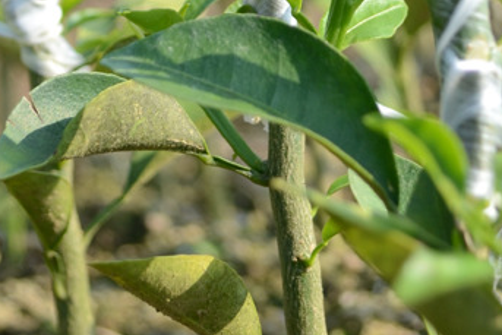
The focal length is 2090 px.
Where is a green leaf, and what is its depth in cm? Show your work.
Position in the image: (268, 84)
Edges: (128, 44), (391, 145)
Span in the image = √((391 − 128)² + (145 − 44)²) = 282 px
Real span ≈ 7.9 cm
Depth = focal length × real span ÷ span in the image = 2090 × 7.9 ÷ 282 = 58.5 cm
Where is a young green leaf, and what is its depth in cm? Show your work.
Position in the image: (90, 123)
Edges: (3, 130), (185, 113)
Span in the image = √((185 − 3)² + (130 − 113)²) = 183 px
Real span ≈ 5.5 cm
Depth = focal length × real span ÷ span in the image = 2090 × 5.5 ÷ 183 = 62.8 cm
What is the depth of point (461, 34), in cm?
57.1
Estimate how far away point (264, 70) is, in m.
0.585
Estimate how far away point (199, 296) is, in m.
0.654
